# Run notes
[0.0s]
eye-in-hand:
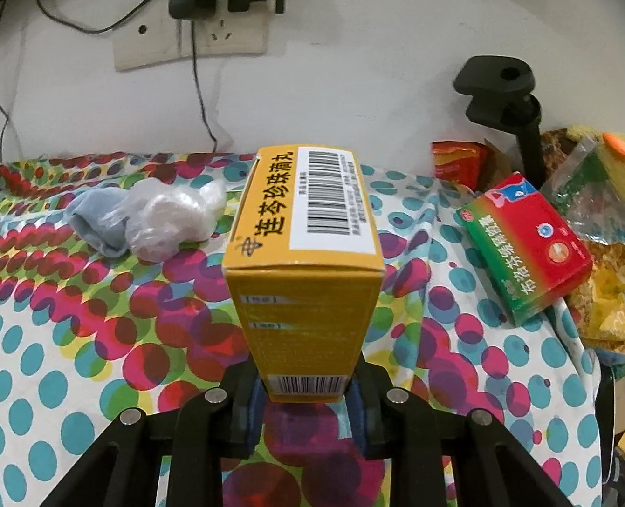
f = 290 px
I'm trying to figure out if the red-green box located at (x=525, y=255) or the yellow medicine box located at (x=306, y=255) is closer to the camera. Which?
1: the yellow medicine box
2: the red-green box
1
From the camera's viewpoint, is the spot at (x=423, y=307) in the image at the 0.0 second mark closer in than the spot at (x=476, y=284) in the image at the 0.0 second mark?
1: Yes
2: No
1
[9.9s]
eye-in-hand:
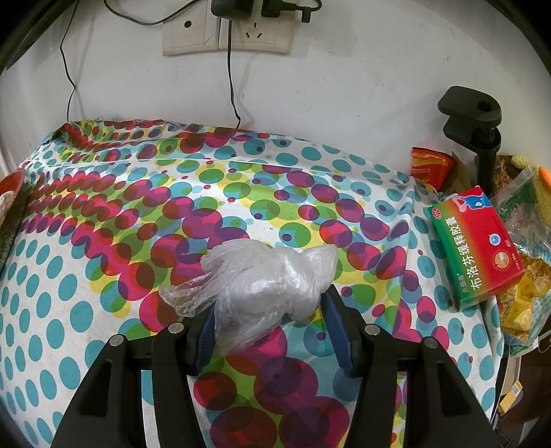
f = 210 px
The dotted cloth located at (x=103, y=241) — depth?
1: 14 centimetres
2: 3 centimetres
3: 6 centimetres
1
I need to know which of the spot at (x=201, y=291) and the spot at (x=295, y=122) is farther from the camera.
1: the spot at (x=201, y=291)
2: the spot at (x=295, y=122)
2
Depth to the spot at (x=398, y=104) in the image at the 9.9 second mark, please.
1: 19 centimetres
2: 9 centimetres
1
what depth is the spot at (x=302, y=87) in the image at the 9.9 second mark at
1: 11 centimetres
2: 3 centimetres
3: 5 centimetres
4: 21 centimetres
4
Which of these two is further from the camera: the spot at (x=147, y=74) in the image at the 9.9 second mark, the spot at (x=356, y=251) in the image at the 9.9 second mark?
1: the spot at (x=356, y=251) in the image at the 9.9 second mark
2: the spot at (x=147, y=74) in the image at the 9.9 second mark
2
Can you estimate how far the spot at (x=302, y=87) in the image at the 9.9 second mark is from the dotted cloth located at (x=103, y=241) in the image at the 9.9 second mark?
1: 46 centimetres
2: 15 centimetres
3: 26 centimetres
3
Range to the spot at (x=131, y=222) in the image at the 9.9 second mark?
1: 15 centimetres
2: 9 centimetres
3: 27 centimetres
1
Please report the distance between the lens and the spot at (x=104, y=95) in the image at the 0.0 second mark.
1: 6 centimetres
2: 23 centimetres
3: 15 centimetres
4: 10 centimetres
2
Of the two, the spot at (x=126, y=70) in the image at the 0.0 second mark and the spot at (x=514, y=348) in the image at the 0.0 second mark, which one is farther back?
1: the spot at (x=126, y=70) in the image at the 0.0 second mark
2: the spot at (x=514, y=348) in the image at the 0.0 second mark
1
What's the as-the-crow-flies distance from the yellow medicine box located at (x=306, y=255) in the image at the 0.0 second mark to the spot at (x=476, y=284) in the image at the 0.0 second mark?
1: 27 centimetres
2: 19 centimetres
2
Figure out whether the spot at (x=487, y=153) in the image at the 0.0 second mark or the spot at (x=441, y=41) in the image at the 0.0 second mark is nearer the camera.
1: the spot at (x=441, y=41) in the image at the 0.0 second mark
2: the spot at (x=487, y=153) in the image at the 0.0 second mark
1
